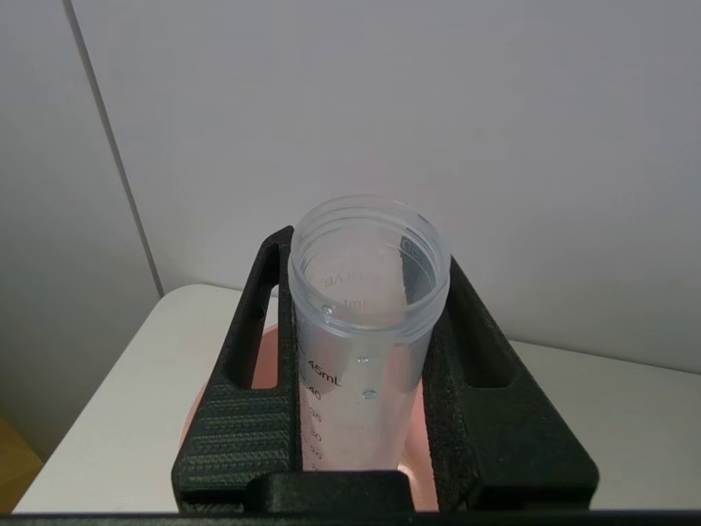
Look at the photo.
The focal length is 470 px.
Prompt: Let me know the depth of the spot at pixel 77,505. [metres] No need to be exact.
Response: ~0.25 metres.

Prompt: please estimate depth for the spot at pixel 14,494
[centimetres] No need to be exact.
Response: ~92 centimetres.

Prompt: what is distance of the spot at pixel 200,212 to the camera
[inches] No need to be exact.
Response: ~12 inches.

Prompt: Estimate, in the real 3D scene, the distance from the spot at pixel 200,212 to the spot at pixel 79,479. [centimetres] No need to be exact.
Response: ~18 centimetres.

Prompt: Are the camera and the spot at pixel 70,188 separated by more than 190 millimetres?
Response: Yes.

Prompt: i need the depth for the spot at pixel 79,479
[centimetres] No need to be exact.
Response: ~26 centimetres.

